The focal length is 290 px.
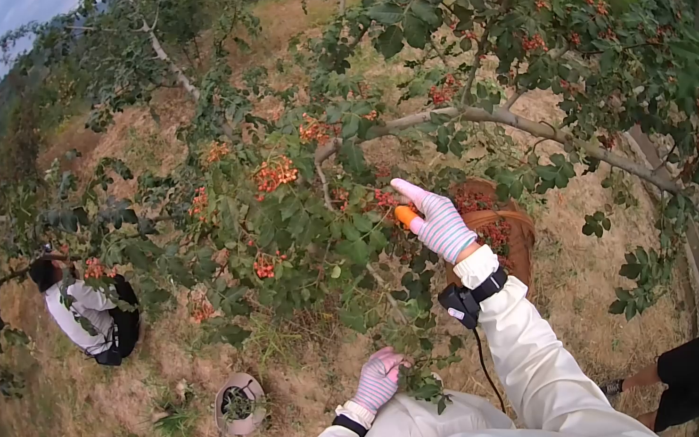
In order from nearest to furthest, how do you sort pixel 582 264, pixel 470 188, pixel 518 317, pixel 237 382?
pixel 518 317 → pixel 470 188 → pixel 237 382 → pixel 582 264

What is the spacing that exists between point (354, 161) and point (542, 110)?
10.642 ft

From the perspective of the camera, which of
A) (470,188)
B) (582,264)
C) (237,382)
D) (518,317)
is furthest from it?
(582,264)

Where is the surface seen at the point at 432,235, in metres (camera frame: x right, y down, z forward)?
(0.115, 0.023, 0.394)

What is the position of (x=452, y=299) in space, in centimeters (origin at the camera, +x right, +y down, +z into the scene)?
(14.0, 11.0, 36.9)

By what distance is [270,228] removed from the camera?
0.377 meters

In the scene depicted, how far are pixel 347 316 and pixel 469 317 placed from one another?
0.180 m

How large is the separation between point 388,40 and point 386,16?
35mm

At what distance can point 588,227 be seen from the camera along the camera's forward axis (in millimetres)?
442

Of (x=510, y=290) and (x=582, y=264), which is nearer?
(x=510, y=290)

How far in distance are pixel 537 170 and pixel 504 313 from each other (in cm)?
23.4

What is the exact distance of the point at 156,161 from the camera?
2.574 meters

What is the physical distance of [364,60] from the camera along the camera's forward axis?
3111 mm

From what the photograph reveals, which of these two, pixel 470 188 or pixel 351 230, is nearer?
pixel 351 230

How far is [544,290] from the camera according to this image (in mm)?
1382

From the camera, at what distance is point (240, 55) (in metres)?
3.622

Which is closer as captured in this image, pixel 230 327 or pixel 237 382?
pixel 230 327

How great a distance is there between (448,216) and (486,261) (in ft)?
0.273

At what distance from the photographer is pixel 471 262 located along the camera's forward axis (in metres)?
0.359

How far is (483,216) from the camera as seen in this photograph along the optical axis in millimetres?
683

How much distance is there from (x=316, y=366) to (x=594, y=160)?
1.448 metres

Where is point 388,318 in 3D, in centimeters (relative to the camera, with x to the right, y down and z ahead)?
(6.0, 15.2, 41.9)

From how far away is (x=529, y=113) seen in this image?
2531mm
